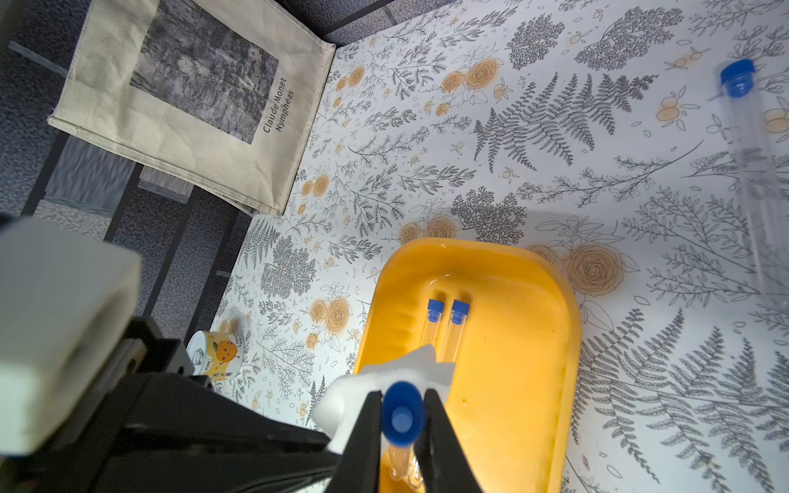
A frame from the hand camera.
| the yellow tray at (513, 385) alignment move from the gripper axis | right: 9 centimeters, down: 11 centimeters |
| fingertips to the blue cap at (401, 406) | 1 centimeter |
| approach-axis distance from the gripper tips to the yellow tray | 9 centimeters |
